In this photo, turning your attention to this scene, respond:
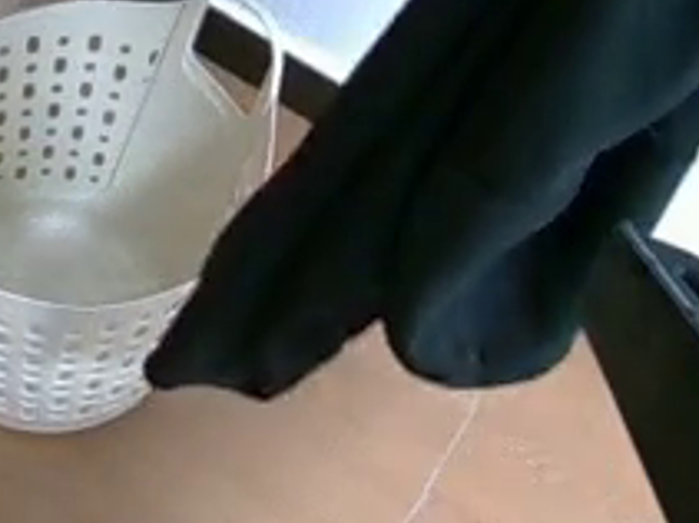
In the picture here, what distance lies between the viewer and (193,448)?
125.8 cm

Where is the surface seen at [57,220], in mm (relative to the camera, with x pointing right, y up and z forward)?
(-357, 53, 1296)

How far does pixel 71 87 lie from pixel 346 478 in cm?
55.3

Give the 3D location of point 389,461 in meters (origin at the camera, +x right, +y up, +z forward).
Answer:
(0.041, -0.239, 1.330)

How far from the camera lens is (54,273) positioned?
1.280 meters

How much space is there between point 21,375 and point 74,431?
0.614 feet

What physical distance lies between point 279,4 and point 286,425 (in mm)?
571

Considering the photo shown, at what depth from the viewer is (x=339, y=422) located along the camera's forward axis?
1.341 metres

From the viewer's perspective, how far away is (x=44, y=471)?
46.46 inches

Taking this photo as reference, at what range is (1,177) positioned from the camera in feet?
4.017

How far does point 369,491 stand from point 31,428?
0.401 m

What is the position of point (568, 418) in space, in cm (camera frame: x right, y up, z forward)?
(26.4, -19.9, 144.9)

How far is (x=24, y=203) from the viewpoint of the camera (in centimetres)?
126.6

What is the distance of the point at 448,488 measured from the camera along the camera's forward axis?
1.333 m

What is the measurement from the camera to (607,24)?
1.467ft

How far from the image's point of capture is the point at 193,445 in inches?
49.65

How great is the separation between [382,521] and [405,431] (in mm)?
127
